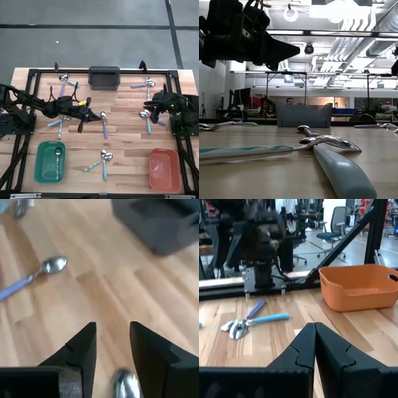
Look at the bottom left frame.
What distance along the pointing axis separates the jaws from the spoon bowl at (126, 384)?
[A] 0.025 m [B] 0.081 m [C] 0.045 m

[B]

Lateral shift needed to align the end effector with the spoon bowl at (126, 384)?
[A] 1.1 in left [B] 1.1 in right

[B]

